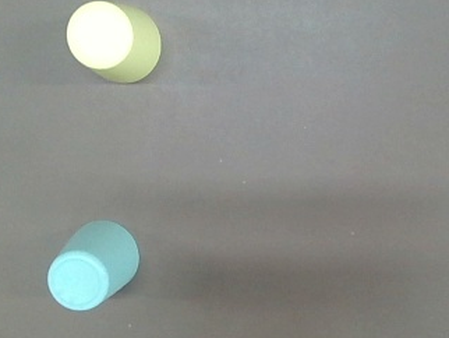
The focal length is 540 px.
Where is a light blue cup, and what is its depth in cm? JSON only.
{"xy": [98, 263], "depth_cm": 48.2}
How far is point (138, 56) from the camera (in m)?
0.475
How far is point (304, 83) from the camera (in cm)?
53.9
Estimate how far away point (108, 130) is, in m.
0.549
